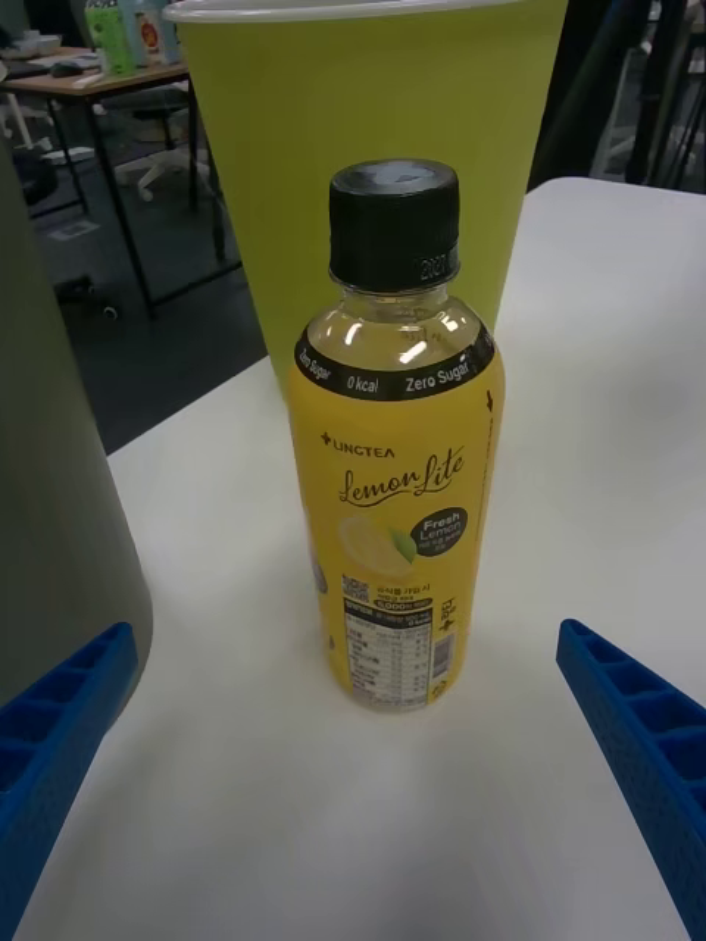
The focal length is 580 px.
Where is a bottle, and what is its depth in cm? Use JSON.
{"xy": [396, 413], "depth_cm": 14.1}
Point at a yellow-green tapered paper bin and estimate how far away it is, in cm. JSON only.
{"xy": [278, 103], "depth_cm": 25.0}
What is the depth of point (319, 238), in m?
0.295
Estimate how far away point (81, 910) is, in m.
0.202
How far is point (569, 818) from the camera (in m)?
0.214
